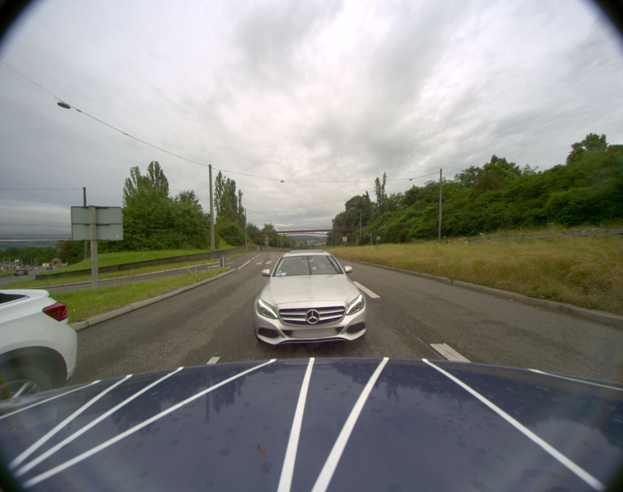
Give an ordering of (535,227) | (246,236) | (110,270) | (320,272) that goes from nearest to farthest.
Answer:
1. (320,272)
2. (110,270)
3. (535,227)
4. (246,236)

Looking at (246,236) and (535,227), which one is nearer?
(535,227)

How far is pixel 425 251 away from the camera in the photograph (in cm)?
1263

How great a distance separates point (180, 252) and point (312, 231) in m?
57.0

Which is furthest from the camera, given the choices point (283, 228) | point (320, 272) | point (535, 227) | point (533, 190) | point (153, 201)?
point (283, 228)

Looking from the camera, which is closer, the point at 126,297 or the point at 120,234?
the point at 126,297

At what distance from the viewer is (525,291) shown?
18.9 feet

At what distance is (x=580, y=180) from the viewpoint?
2109 cm

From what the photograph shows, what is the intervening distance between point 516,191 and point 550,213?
7522mm

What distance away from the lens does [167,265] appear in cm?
2051

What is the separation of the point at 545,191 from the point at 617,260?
25.9 meters

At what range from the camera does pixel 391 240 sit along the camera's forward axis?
50.0m

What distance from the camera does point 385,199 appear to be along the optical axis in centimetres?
7167

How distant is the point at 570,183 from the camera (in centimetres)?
2172

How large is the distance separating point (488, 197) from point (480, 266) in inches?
1167

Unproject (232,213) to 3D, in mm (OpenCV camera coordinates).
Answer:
(-29193, -12654, 79919)

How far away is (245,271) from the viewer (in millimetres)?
15744

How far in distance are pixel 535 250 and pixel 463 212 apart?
28370mm

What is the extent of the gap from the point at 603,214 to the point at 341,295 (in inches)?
1052

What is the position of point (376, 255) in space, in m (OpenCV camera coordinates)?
(4.81, 0.57, 16.45)

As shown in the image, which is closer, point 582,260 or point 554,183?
point 582,260

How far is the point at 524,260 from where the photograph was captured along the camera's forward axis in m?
6.67

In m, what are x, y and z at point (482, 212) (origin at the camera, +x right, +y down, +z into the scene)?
(21.56, -4.55, 27.85)
